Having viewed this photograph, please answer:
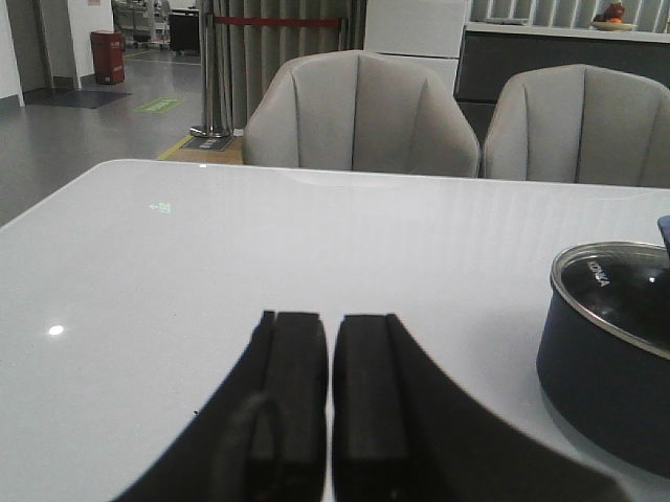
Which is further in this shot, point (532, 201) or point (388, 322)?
point (532, 201)

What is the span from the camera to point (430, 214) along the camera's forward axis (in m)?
0.713

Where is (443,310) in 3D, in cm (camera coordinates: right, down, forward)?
(10.1, 7.8, 48.5)

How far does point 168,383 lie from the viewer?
37.5cm

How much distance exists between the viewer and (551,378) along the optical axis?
1.191ft

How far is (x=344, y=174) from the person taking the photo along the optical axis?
86.2 centimetres

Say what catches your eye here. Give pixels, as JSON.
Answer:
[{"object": "red bin", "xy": [108, 55]}]

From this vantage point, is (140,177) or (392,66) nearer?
(140,177)

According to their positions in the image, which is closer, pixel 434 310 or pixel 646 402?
pixel 646 402

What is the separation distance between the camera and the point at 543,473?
62mm

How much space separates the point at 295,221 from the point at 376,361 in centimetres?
57.5

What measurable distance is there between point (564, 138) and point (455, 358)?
0.878 m

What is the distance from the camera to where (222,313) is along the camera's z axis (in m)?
0.462

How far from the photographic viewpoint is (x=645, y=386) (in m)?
0.298

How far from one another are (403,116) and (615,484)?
1.090 m

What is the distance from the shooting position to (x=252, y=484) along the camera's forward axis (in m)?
0.069

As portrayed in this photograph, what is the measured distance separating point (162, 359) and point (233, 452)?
358mm

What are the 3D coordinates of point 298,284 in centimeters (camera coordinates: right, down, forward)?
(-3.7, 5.7, 51.5)
